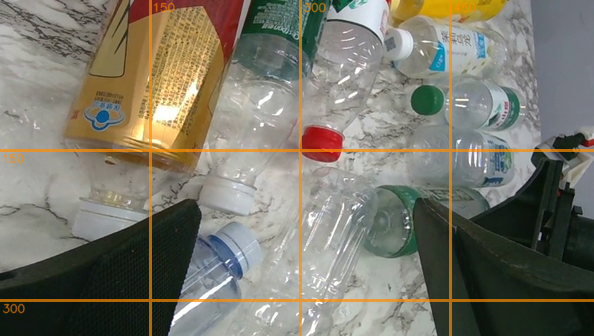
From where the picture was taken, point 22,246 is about 0.20 metres away.
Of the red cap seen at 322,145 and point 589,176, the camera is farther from point 589,176.
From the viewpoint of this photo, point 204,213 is 0.26 metres away.
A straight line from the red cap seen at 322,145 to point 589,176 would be 0.69 metres long.
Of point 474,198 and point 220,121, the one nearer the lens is point 220,121.
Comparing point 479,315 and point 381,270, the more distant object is point 381,270.
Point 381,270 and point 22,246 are 0.30 metres apart.
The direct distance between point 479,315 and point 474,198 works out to 0.34 metres.
